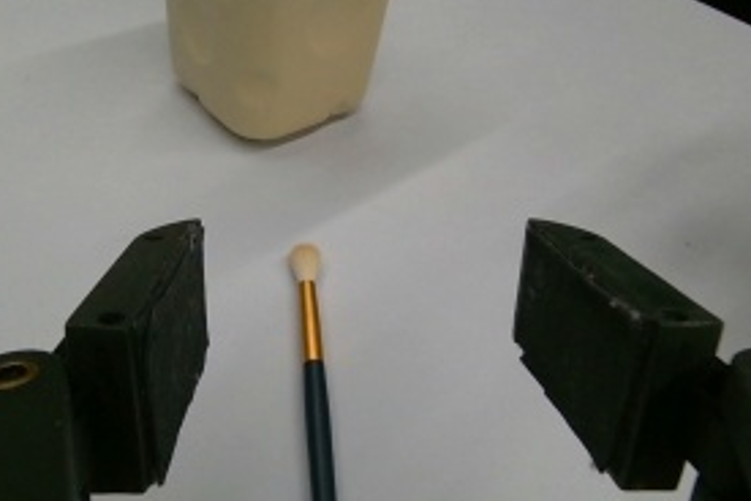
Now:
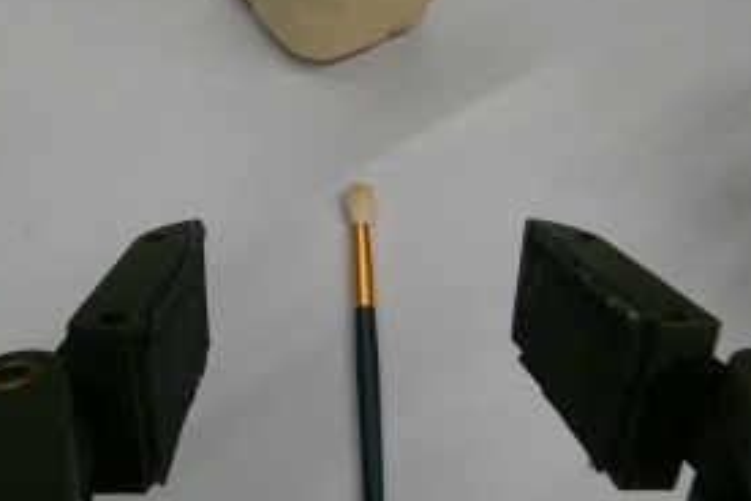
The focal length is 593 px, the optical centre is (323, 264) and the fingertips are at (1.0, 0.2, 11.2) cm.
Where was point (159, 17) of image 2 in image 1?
[110, 114]
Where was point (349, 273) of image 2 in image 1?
[297, 329]
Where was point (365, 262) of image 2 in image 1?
[313, 318]
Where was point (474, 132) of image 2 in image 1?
[419, 197]
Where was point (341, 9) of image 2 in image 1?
[277, 87]
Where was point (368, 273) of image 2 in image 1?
[316, 329]
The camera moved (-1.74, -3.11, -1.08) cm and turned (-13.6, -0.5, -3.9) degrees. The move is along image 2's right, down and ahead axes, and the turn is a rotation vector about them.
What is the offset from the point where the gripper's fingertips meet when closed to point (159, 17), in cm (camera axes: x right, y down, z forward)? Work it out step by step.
Same point in image 1: (110, 114)
Lens distortion: small
With the camera's turn undone = (110, 114) rotated by (13.6, 0.5, 3.9) degrees = (112, -64)
Parallax in y = -64 - 17 = -81 px
Pixels from centre = -64 - 264 = -328 px
Depth = (focal length · move down - pixels from centre · move ahead) / parallax = (593 · (-3.11) - (-328) · (-1.08)) / (-81) = (-1844.23 - 354.24) / (-81) = -2198.47 / (-81) = 27.1 cm
Right of the camera = (x - centre x) · depth / focal length = (159 - 323) · 27.1 / 593 = -7.5 cm
Down from the camera = (y - centre y) · depth / focal length = (17 - 264) · 27.1 / 593 = -11.3 cm
Offset = (right, down, depth) - fingertips = (-7.5, -11.3, 27.1) - (1.0, 0.2, 11.2) = (-8.5, -11.5, 15.9) cm
Is that point where the fingertips would close? no
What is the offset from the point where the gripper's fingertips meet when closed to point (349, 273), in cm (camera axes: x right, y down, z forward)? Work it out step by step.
Same point in image 1: (297, 329)
Lens distortion: small
With the camera's turn undone = (297, 329) rotated by (13.6, 0.5, 3.9) degrees = (303, 186)
Parallax in y = 186 - 273 = -87 px
Pixels from centre = 186 - 264 = -78 px
Depth = (focal length · move down - pixels from centre · move ahead) / parallax = (593 · (-3.11) - (-78) · (-1.08)) / (-87) = (-1844.23 - 84.24) / (-87) = -1928.47 / (-87) = 22.2 cm
Right of the camera = (x - centre x) · depth / focal length = (349 - 323) · 22.2 / 593 = 1.0 cm
Down from the camera = (y - centre y) · depth / focal length = (273 - 264) · 22.2 / 593 = 0.3 cm
Offset = (right, down, depth) - fingertips = (1.0, 0.3, 22.2) - (1.0, 0.2, 11.2) = (0.0, 0.1, 11.0) cm
Is that point where the fingertips would close? no
